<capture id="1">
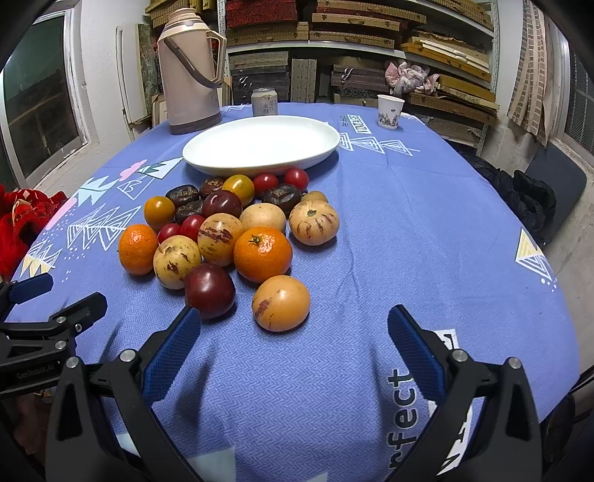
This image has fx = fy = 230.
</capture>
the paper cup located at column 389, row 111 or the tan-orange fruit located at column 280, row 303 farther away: The paper cup.
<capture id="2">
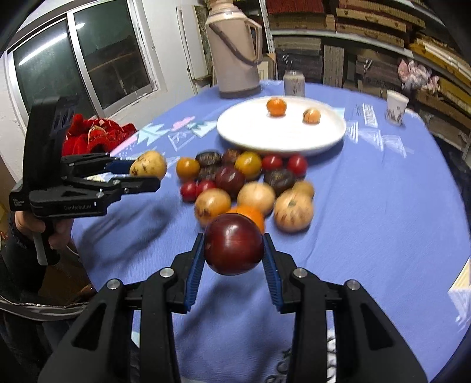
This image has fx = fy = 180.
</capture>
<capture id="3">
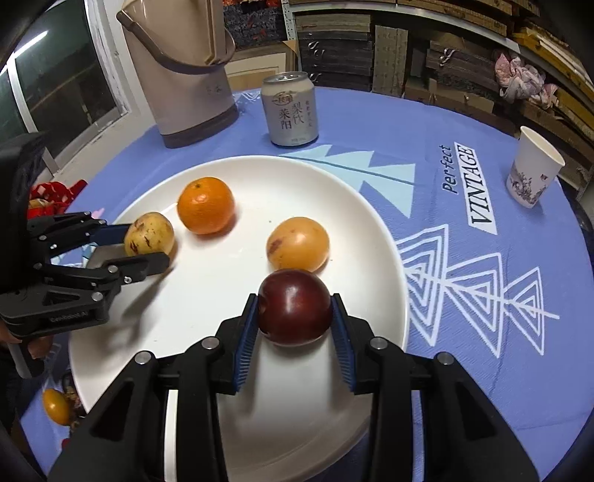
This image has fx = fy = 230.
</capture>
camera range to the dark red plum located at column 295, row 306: 9.9 centimeters.
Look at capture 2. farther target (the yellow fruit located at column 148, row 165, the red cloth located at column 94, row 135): The red cloth.
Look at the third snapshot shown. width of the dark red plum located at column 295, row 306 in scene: 3.5 centimeters.
